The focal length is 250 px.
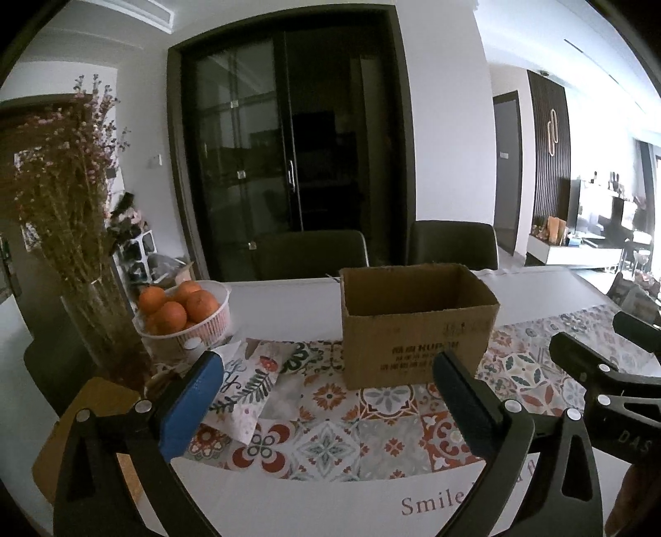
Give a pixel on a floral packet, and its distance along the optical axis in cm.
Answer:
(248, 384), 34.6 cm

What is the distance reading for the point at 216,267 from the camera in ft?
6.029

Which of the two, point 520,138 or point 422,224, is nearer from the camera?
point 422,224

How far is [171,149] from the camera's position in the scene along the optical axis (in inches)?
52.08

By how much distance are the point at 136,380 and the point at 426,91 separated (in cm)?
180.3

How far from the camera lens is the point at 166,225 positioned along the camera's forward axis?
1565mm

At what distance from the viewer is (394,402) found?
1.171 ft

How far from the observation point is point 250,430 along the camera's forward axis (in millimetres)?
297

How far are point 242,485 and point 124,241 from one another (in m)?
1.830

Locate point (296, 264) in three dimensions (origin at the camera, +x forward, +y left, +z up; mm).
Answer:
(830, 104, 55)

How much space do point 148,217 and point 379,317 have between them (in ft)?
6.377

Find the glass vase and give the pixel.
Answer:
[95,326]

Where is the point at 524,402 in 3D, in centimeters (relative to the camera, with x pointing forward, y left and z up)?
(29.1, -32.8, -20.3)

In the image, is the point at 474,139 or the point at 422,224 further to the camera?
the point at 474,139

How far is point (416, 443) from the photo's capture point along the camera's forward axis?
0.936 feet

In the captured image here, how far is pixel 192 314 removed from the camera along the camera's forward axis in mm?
471

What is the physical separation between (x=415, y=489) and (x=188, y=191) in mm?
1904

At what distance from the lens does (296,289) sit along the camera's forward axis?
0.727m
